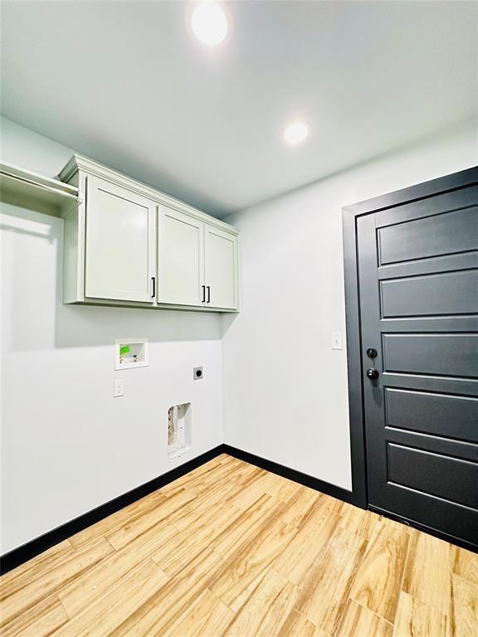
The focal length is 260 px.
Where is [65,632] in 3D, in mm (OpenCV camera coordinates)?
(-793, 1433, 1166)

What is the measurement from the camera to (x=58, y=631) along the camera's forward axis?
117cm

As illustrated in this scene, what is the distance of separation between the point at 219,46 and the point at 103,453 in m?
2.55

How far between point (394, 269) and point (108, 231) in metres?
2.02

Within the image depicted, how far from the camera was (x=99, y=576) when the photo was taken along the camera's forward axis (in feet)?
4.71

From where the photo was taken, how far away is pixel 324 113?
1556 millimetres

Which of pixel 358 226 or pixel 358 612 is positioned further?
pixel 358 226

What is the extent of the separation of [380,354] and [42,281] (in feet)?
7.88

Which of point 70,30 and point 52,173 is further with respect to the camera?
point 52,173

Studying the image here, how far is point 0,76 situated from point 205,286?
1.70m

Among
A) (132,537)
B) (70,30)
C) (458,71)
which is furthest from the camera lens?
(132,537)

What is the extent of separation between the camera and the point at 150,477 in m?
2.19

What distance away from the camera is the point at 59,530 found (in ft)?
5.45

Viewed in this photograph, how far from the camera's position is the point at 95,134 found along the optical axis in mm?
1688

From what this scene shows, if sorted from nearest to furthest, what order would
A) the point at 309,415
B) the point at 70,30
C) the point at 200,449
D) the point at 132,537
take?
the point at 70,30 → the point at 132,537 → the point at 309,415 → the point at 200,449

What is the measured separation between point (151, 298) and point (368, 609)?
7.08ft

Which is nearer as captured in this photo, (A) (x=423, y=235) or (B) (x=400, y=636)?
(B) (x=400, y=636)

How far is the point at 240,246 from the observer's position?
9.16 feet

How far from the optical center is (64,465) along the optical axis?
5.63 feet

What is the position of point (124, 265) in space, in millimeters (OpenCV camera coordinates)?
(-803, -377, 1800)

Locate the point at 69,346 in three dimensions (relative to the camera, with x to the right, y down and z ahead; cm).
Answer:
(-118, 19, 177)

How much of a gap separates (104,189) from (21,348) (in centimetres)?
114

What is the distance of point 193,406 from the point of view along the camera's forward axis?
2.61 metres
